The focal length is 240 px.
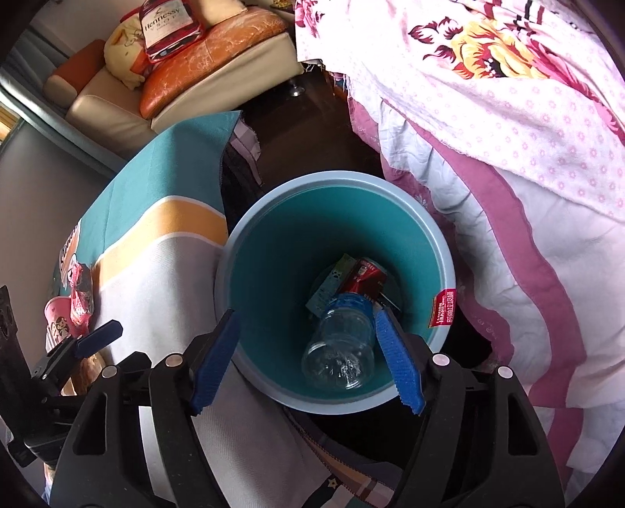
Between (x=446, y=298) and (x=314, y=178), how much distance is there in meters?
0.17

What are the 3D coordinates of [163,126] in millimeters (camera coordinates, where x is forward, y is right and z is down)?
(725, -569, -493)

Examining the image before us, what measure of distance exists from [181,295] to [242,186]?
32.0 cm

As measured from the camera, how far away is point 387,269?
0.39 metres

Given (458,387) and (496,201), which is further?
(496,201)

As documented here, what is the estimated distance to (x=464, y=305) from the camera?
1.115 feet

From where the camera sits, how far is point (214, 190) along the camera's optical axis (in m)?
0.30

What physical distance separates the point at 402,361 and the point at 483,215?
220mm

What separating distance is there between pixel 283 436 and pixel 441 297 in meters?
0.20

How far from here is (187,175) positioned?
270 mm

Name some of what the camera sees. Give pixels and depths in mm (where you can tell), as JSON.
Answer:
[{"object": "clear plastic bottle", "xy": [340, 347]}, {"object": "teal bin", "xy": [273, 250], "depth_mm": 303}]

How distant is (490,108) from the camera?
0.12 meters

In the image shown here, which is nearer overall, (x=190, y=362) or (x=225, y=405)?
(x=190, y=362)

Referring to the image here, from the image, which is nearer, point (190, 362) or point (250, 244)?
point (190, 362)

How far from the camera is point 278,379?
216 millimetres

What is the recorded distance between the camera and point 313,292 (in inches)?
17.26

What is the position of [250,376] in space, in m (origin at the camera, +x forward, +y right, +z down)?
(0.204, -0.056, 0.119)

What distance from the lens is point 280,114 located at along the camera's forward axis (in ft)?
3.11
